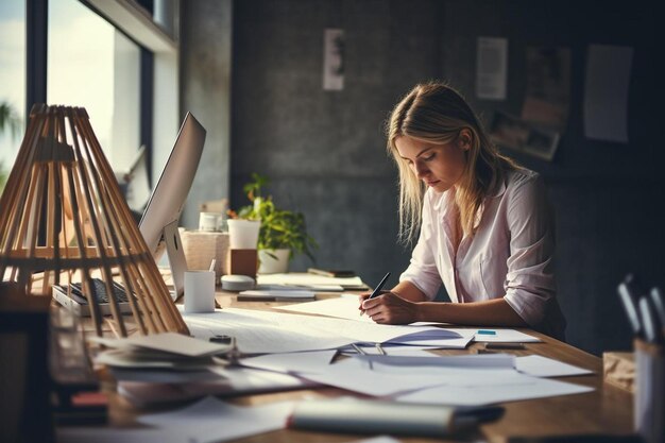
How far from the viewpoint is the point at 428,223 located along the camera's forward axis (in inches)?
92.2

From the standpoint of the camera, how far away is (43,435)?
769mm

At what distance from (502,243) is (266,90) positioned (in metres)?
2.58

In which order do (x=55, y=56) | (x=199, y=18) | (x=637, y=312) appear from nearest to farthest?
(x=637, y=312), (x=55, y=56), (x=199, y=18)

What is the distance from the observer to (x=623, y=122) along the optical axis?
4.45 metres

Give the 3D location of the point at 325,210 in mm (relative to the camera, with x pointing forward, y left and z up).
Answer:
(4375, 42, 64)

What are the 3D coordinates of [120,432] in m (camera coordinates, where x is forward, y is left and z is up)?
(0.83, 0.24, -0.24)

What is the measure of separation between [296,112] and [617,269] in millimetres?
2187

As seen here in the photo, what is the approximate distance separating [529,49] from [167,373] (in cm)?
386

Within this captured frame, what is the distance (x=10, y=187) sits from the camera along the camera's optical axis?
1.15 meters

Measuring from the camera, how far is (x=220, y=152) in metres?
4.20

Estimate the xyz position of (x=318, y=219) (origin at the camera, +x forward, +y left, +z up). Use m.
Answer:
(4.38, 0.09, 0.01)

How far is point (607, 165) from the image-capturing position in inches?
175

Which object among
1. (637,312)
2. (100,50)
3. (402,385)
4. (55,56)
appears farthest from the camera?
(100,50)

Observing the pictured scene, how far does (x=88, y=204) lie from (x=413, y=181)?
53.9 inches

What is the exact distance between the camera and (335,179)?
4363mm

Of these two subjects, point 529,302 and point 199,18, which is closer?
point 529,302

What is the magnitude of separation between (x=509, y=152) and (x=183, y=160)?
2951 mm

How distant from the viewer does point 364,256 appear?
440 cm

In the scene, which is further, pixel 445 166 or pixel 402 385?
pixel 445 166

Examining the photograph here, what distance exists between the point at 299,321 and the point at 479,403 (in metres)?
0.74

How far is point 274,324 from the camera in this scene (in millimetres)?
1594

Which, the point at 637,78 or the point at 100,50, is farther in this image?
the point at 637,78
